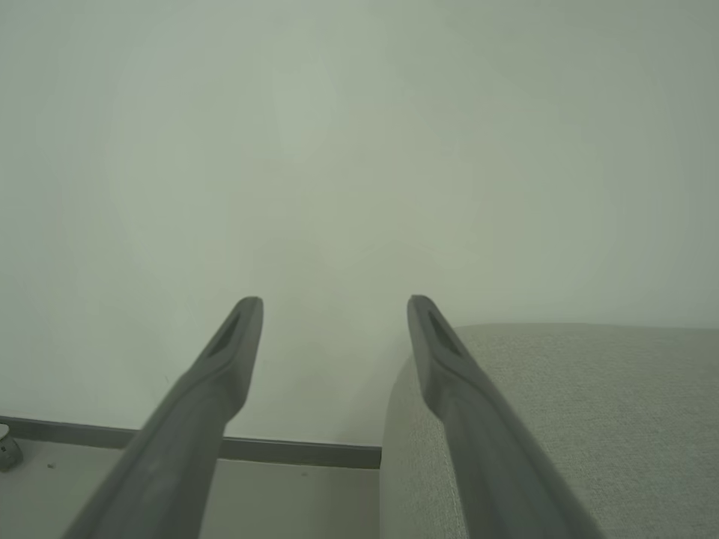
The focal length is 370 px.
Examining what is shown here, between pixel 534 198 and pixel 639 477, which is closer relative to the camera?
pixel 639 477

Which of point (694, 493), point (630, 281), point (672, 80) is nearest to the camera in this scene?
point (694, 493)

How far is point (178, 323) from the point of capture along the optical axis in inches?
20.72

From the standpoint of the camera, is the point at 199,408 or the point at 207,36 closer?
the point at 199,408

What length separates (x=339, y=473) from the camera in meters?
0.594

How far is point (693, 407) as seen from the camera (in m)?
0.266

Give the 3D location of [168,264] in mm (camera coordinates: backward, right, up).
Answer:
(-493, -261, 7)

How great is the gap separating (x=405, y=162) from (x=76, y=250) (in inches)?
18.26

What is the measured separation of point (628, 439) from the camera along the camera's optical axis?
0.795ft

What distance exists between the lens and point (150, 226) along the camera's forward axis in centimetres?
47.6

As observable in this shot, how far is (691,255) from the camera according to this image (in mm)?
438

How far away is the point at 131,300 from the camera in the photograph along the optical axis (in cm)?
51.8

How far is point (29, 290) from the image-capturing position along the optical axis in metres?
0.523

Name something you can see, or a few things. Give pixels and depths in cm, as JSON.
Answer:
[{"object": "caster", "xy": [4, 452], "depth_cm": 55.6}, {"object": "pale wall", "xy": [349, 150], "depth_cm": 42.8}]

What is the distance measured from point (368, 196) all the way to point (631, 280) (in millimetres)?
344

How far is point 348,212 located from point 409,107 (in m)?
0.132

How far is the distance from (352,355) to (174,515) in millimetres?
475

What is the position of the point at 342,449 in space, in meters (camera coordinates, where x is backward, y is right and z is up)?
(-0.591, -0.027, -0.304)
